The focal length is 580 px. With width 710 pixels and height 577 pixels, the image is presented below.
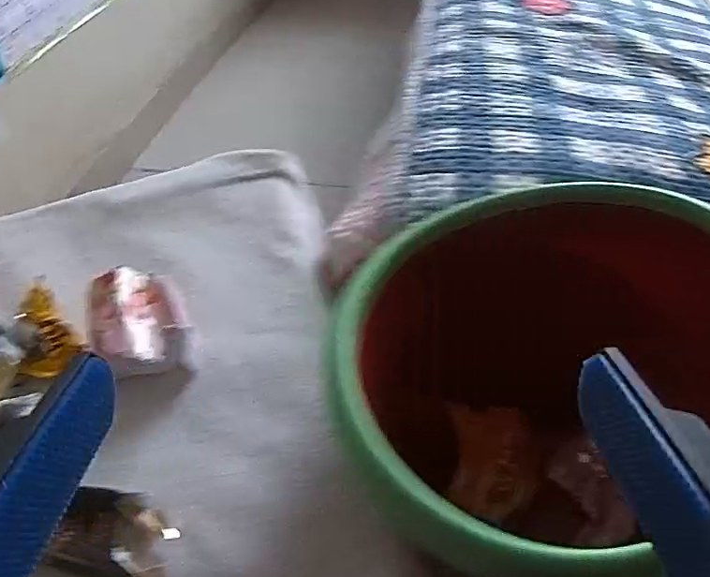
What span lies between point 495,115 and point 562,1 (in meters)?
0.335

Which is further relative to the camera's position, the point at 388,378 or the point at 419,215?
the point at 419,215

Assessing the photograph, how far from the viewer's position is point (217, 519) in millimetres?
297

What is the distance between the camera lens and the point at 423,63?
0.549 meters

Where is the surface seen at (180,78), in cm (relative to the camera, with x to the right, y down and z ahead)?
(-48.3, -56.6, 145.4)

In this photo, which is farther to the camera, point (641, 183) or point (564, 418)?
point (564, 418)

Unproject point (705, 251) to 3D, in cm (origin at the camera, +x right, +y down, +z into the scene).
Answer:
(20.8, -1.4, 29.7)

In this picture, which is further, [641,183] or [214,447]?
[641,183]

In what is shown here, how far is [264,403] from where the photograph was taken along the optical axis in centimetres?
34.8

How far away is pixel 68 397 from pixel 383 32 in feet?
5.974

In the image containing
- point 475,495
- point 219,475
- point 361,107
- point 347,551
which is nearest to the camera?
point 347,551

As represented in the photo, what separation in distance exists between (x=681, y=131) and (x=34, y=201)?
1.085 metres

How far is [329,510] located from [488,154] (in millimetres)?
273

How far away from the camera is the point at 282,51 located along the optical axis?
1.657 metres

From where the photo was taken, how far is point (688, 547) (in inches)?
2.69

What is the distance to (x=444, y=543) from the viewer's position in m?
0.209

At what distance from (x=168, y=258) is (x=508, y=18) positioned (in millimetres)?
460

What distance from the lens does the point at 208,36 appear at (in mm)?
1568

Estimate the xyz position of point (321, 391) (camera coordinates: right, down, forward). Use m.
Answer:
(-0.020, 0.063, 0.351)

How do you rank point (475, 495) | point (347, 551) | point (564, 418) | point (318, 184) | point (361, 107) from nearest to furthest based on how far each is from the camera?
1. point (347, 551)
2. point (475, 495)
3. point (564, 418)
4. point (318, 184)
5. point (361, 107)

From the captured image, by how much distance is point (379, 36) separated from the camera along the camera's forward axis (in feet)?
5.524

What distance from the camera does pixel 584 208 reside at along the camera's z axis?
13.46 inches

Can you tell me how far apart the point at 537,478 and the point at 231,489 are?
0.216 metres
